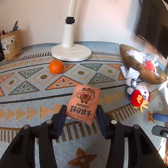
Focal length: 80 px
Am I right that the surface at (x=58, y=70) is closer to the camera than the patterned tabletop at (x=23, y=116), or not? No.
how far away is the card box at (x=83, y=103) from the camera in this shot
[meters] 0.111 meters.
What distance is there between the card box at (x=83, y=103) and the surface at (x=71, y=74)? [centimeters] 11.3 centimeters.
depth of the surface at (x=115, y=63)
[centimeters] 30.1 centimeters.
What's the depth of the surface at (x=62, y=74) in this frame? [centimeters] 19.9 centimeters.
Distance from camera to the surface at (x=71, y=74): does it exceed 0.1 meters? Yes.
